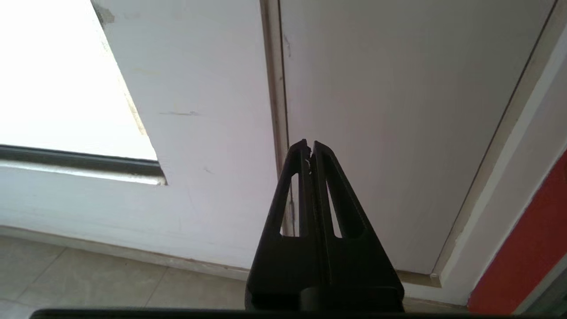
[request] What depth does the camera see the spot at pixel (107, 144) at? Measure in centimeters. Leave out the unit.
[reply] 103.1
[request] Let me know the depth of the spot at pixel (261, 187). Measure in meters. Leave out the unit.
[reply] 0.896
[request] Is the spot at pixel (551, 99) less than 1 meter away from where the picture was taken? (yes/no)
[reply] yes
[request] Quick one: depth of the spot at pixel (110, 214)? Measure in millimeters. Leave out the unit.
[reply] 1184
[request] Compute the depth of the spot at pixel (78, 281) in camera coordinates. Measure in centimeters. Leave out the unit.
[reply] 129.3
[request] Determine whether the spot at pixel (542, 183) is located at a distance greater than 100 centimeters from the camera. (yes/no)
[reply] no
